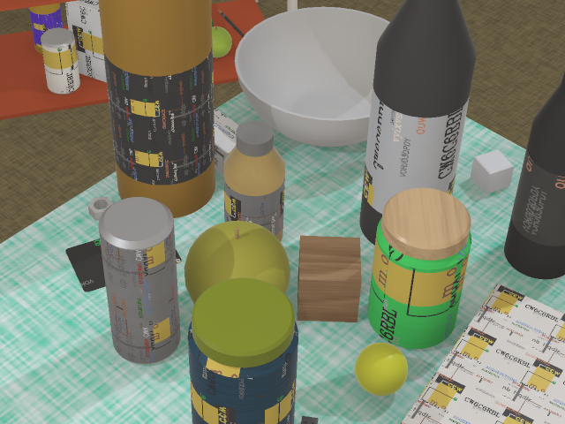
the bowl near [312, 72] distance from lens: 112.6 cm.
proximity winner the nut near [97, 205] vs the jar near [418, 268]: The jar.
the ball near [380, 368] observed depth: 83.0 cm.
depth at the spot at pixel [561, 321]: 87.8 cm.
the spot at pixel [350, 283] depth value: 87.6 cm.
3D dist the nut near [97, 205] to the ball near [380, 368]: 31.1 cm.
